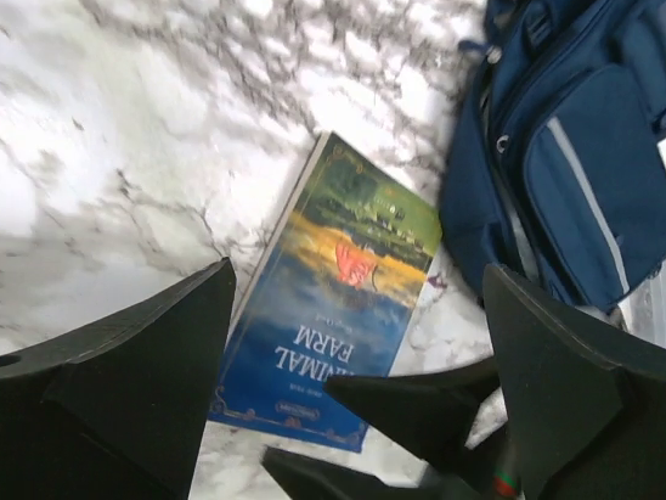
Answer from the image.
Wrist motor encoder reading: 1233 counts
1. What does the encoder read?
The wrist motor encoder reads 1233 counts.
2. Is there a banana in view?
No, there isn't
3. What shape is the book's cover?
Rectangular
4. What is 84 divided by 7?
84 divided by 7 is 12.
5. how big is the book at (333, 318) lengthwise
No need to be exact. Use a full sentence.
Along its longest axis, the book at (333, 318) measures 8 inches.
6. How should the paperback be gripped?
Gently, without bending the cover
